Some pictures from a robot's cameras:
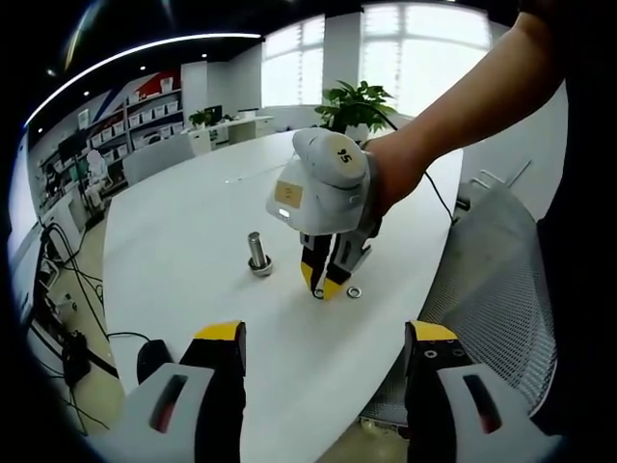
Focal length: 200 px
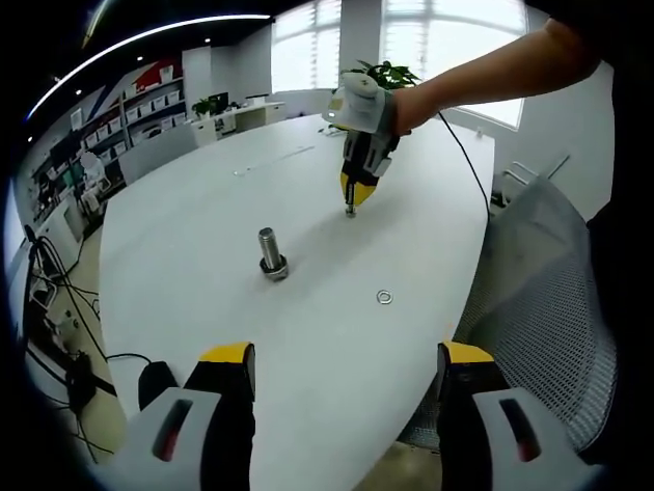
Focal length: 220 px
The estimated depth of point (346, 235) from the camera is 34.2 cm.
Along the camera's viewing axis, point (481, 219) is 38.4 cm out.
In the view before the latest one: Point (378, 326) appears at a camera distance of 23.4 cm.
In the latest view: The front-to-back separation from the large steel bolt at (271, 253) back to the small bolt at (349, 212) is 12.2 cm.
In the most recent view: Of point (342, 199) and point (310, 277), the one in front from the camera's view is point (310, 277).
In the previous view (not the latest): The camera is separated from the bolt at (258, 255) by 27.6 cm.
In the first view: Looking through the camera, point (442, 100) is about 15.2 cm away.
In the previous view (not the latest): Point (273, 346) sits 20.9 cm from the camera.
